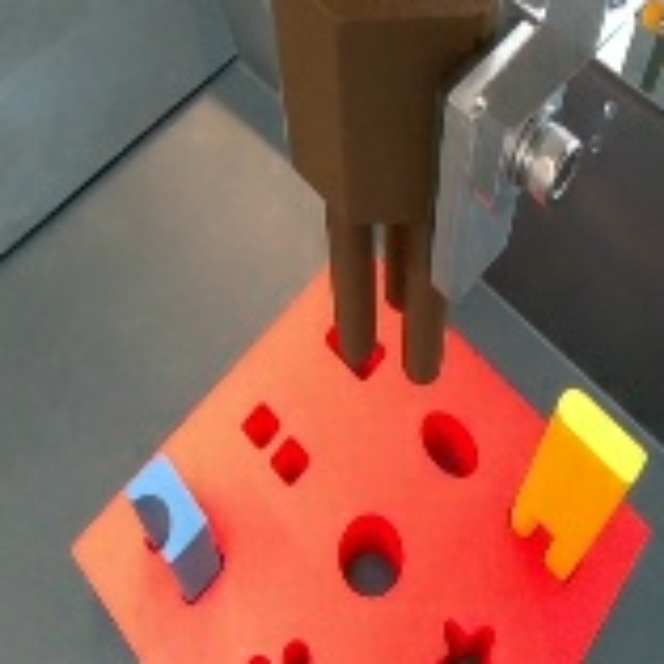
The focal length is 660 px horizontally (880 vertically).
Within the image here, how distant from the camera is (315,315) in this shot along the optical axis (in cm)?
42.7

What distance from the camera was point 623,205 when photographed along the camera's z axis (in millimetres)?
371

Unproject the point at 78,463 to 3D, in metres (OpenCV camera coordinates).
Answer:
(-0.167, 0.065, 0.443)

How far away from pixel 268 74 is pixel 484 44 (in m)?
0.478

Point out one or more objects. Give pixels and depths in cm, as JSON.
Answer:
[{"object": "board", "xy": [319, 488], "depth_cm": 38.1}]

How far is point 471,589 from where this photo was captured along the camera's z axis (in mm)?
356

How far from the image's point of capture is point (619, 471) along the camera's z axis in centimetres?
27.5

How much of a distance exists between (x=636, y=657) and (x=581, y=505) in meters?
0.132

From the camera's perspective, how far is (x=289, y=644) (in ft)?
1.145

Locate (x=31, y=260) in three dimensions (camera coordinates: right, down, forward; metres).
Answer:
(-0.229, -0.042, 0.511)

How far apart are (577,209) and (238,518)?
0.244 m

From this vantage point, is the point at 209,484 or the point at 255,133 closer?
the point at 209,484

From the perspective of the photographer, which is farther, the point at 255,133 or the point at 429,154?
the point at 255,133

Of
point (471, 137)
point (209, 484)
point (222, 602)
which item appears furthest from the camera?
point (209, 484)

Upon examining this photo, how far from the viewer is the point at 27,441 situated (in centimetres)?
45.0

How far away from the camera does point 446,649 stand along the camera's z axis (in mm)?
344

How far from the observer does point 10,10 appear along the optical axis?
19.81 inches

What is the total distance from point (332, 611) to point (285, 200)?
26.3cm
